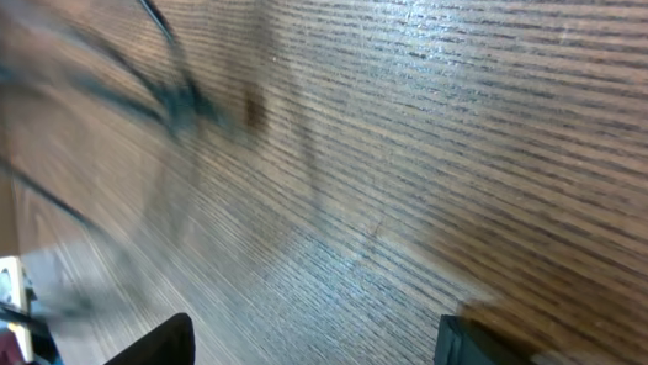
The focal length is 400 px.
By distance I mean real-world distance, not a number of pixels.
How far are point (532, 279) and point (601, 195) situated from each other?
22mm

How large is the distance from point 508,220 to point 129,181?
0.23 metres

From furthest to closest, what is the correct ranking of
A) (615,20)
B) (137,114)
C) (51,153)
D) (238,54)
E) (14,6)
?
(14,6) > (51,153) > (137,114) > (238,54) > (615,20)

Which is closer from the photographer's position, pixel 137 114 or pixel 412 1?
pixel 412 1

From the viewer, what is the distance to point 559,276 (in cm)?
7.8

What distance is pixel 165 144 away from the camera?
7.94 inches

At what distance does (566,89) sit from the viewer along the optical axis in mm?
74

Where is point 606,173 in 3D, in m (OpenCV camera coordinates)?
(0.051, -0.002, 0.071)

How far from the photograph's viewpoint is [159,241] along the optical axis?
0.22m

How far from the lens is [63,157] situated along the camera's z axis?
36.2 centimetres

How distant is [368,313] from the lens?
116 mm

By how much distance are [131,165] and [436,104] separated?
0.20 m

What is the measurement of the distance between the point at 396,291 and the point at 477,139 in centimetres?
4.6

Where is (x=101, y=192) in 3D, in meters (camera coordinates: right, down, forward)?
(-0.163, 0.008, 0.291)

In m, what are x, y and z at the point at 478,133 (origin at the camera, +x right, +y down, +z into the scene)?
(0.034, -0.011, 0.087)

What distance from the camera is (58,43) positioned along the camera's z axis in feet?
1.06

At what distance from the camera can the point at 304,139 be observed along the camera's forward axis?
0.415ft

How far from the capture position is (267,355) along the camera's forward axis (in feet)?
0.52

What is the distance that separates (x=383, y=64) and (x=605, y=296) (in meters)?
0.07

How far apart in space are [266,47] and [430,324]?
0.327ft

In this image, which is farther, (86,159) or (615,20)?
(86,159)

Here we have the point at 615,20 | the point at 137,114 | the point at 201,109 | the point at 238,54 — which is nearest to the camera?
the point at 615,20

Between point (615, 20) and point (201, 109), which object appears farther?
point (201, 109)
